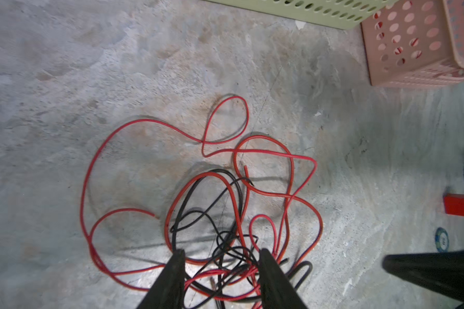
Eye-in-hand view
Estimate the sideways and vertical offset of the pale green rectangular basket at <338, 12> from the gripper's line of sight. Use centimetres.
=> 14.2 to the right and 13.8 up
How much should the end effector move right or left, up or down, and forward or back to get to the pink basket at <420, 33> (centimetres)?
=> 24.0 to the right, 11.6 up and 18.9 forward
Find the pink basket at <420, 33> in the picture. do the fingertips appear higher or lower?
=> lower
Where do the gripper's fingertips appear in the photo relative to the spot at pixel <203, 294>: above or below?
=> above
